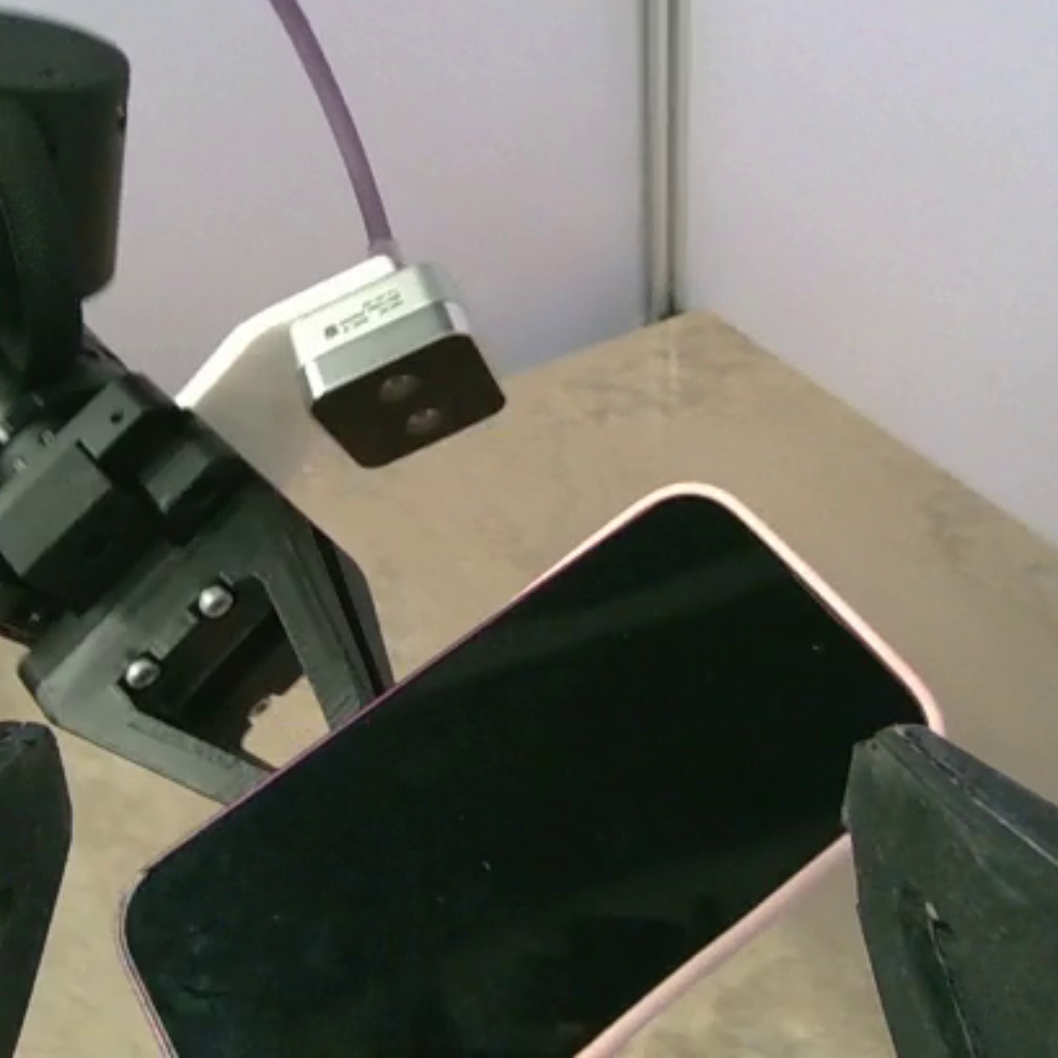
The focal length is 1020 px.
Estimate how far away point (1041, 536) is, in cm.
61.9
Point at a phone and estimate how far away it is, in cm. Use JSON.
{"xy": [495, 870], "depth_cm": 18.1}
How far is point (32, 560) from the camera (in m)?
0.206
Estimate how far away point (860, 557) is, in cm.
62.4
